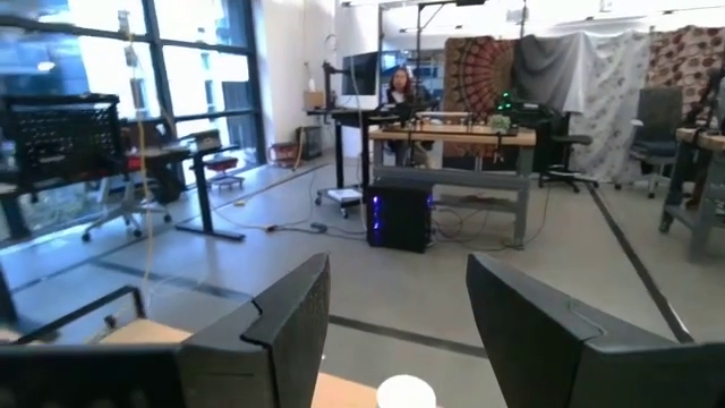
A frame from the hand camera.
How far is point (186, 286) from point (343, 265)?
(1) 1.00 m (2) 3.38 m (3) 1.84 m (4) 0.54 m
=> 1
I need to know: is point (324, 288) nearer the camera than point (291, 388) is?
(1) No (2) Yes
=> 1
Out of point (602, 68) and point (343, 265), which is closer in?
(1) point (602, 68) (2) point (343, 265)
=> 2
